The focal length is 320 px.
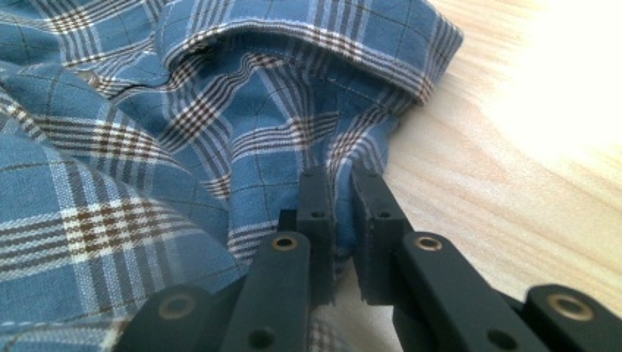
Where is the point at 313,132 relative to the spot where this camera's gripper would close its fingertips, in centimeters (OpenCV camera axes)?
(-0.8, -2.4, 1.6)

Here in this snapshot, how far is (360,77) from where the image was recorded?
0.123 metres

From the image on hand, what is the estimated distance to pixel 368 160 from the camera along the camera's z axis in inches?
4.19

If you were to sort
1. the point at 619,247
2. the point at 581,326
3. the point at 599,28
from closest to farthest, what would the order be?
the point at 581,326 → the point at 619,247 → the point at 599,28

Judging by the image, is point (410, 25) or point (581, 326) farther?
point (410, 25)

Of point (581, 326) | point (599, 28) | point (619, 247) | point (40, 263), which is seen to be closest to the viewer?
point (581, 326)

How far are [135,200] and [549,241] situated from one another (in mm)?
133

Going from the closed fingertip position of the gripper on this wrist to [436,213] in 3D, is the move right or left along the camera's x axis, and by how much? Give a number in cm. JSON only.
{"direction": "right", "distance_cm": 3.8}

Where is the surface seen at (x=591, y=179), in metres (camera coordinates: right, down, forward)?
(0.110, 0.002, 0.123)

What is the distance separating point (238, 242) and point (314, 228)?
1.14 inches

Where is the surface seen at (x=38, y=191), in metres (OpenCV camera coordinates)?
(-0.068, 0.004, 0.079)

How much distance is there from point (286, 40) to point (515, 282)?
118mm

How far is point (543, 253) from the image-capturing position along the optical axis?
0.111 m

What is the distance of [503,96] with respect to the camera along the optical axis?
14.4cm

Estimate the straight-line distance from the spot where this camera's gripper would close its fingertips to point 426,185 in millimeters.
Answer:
38

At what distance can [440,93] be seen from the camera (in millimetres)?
146

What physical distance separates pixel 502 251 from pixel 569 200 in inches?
1.43

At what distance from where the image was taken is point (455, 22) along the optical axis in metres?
0.170

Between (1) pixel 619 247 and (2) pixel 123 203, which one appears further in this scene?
(1) pixel 619 247

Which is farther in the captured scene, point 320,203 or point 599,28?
point 599,28

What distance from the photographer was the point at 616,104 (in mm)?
140

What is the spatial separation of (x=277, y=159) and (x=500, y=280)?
86 millimetres

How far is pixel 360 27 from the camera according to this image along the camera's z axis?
11.1cm

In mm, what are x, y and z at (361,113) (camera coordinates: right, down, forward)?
(21, -25, 128)

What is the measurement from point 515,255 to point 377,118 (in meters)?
0.069

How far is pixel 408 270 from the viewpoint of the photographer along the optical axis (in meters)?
0.065

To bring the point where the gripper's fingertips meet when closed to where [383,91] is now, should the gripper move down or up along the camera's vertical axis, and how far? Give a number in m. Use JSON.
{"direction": "up", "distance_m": 0.039}
